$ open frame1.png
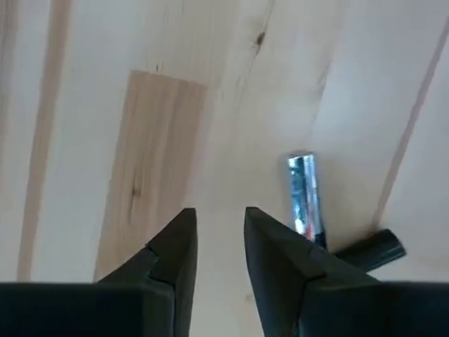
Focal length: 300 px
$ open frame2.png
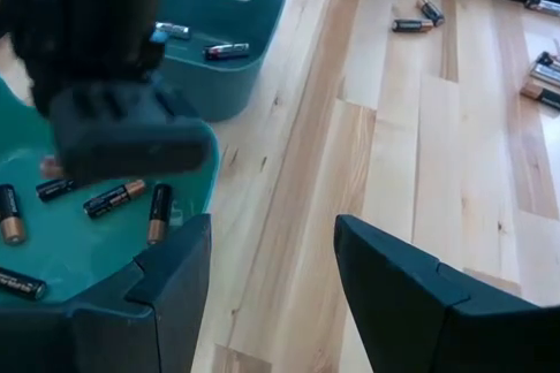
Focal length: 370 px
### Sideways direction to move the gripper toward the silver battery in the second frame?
Left

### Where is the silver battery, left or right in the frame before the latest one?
Right

